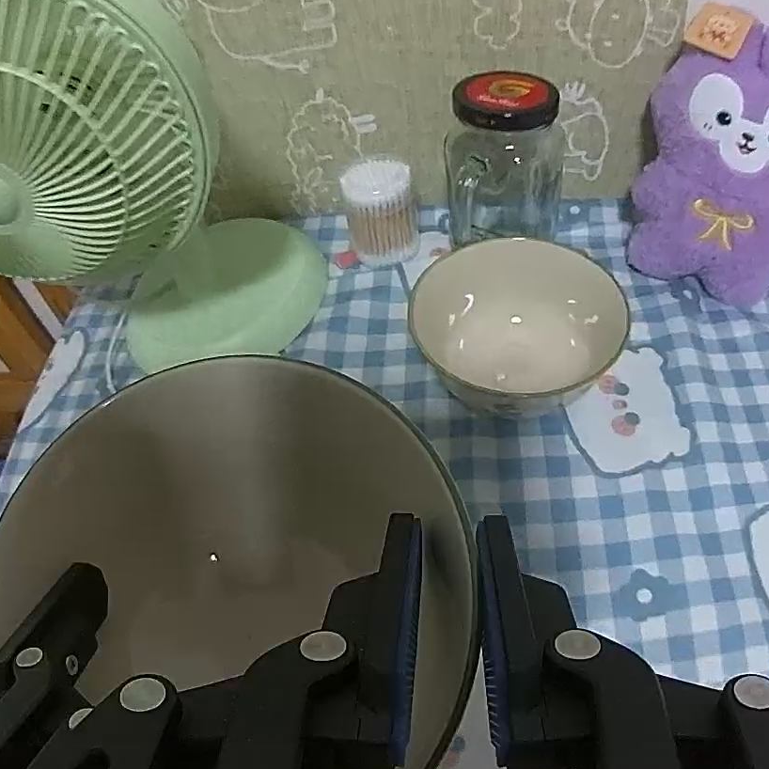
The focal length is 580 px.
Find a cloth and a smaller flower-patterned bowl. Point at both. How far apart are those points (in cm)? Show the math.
Cloth: pixel (743, 503), depth ≈ 32.0 cm
Smaller flower-patterned bowl: pixel (519, 324), depth ≈ 37.5 cm
Offset in the image plane ≈ 17.6 cm
Depth offset = 37.5 − 32.0 = 5.5 cm
Straight-line distance = √(offset in the image plane² + depth offset²) = √(17.6² + 5.5²) = 18.4 cm
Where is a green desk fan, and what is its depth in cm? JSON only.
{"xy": [43, 120], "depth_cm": 18.1}
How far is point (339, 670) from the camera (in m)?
0.072
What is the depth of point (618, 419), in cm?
36.4
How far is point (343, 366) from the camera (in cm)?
40.2
